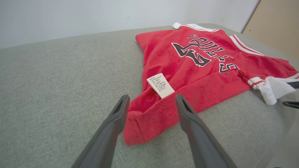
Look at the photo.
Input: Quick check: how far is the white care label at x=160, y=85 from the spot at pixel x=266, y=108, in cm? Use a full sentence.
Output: The actual distance between the white care label at x=160, y=85 and the spot at pixel x=266, y=108 is close to 20.2 centimetres.
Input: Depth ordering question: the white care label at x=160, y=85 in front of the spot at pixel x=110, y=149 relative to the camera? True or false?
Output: False.
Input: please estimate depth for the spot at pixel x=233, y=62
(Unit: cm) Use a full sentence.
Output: The distance from the camera to the spot at pixel x=233, y=62 is 25.9 centimetres.
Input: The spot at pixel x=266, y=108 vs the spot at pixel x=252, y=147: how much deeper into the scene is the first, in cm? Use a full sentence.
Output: The depth offset of the spot at pixel x=266, y=108 relative to the spot at pixel x=252, y=147 is 4.6 centimetres.
